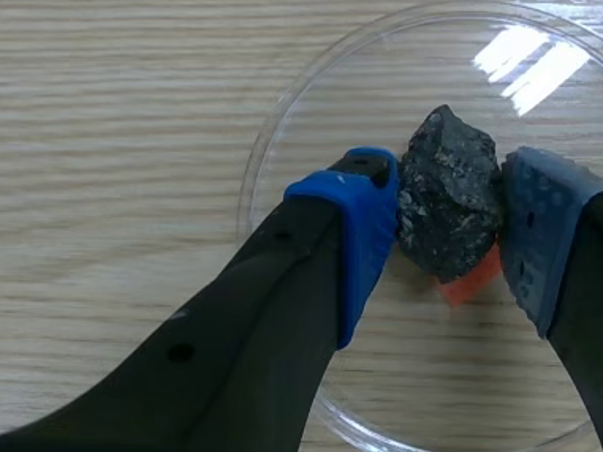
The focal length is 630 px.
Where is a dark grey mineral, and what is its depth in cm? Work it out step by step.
Pixel: (443, 174)
Edge pixels: (399, 194), (499, 194)
Size in the image = 499 - 399 = 100 px
Real size ≈ 2.1 cm
Distance from the camera = focal length × real size / size in the image = 630 × 2.1 / 100 = 13.2 cm
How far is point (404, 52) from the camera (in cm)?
13.4
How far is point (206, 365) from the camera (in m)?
0.070
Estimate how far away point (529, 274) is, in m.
0.124
